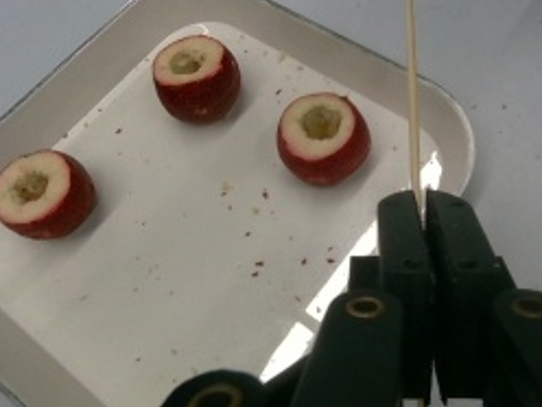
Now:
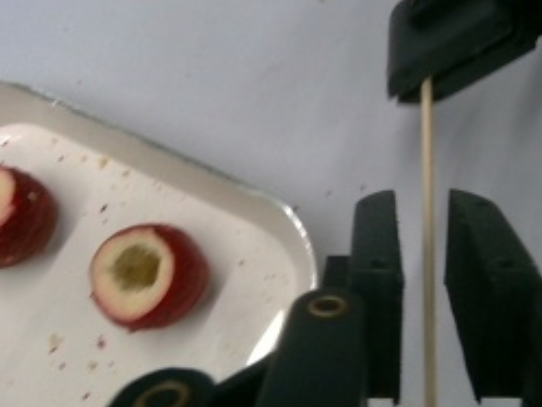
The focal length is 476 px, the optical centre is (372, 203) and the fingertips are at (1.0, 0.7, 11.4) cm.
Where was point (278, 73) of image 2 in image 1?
[438, 11]
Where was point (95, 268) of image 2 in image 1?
[285, 118]
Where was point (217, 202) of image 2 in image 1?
[377, 99]
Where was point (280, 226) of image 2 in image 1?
[436, 120]
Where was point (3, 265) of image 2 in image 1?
[195, 118]
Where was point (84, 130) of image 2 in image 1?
[272, 27]
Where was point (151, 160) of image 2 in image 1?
[330, 55]
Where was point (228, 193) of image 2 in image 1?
[393, 88]
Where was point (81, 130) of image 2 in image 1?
[269, 27]
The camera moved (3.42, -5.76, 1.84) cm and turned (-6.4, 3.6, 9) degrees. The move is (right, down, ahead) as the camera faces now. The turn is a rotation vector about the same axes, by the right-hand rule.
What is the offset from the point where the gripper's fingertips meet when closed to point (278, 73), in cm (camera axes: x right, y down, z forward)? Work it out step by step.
Match in image 1: (438, 11)
Lens distortion: small
With the camera's turn undone = (438, 11) rotated by (6.4, -3.6, -9) degrees = (374, -59)
Shift in y = -59 - 73 = -132 px
Pixels from centre = -59 - 203 = -262 px
Depth = (focal length * move down - pixels from centre * move ahead) / shift = (476 * (-5.76) - (-262) * 1.84) / (-132) = (-2741.76 - (-482.08)) / (-132) = -2259.68 / (-132) = 17.1 cm
Right of the camera = (x - centre x) * depth / focal length = (278 - 372) * 17.1 / 476 = -3.4 cm
Down from the camera = (y - centre y) * depth / focal length = (73 - 203) * 17.1 / 476 = -4.7 cm
Offset = (right, down, depth) - fingertips = (-3.4, -4.7, 17.1) - (1.0, 0.7, 11.4) = (-4.4, -5.4, 5.7) cm
Between the fingers? no
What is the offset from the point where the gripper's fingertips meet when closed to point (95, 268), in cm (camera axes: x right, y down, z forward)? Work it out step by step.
Match in image 1: (285, 118)
Lens distortion: small
With the camera's turn undone = (285, 118) rotated by (6.4, -3.6, -9) degrees = (234, 78)
Shift in y = 78 - 268 = -190 px
Pixels from centre = 78 - 203 = -125 px
Depth = (focal length * move down - pixels from centre * move ahead) / shift = (476 * (-5.76) - (-125) * 1.84) / (-190) = (-2741.76 - (-230)) / (-190) = -2511.76 / (-190) = 13.2 cm
Right of the camera = (x - centre x) * depth / focal length = (95 - 372) * 13.2 / 476 = -7.7 cm
Down from the camera = (y - centre y) * depth / focal length = (268 - 203) * 13.2 / 476 = 1.8 cm
Offset = (right, down, depth) - fingertips = (-7.7, 1.8, 13.2) - (1.0, 0.7, 11.4) = (-8.7, 1.1, 1.8) cm
Between the fingers? no
